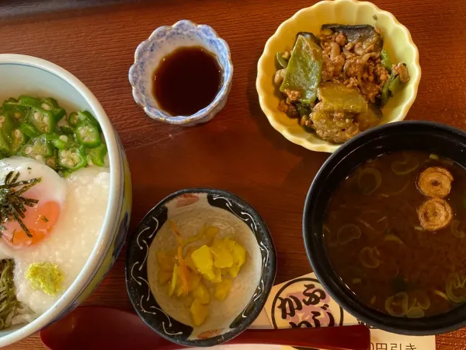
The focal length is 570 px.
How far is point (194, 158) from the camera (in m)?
0.360
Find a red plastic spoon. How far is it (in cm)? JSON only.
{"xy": [142, 341], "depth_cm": 33.3}
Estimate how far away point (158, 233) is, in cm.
34.0
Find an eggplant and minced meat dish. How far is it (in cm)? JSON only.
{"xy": [337, 80], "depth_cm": 34.7}
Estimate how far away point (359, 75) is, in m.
0.345
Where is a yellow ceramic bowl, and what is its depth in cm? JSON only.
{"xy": [313, 25], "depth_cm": 36.0}
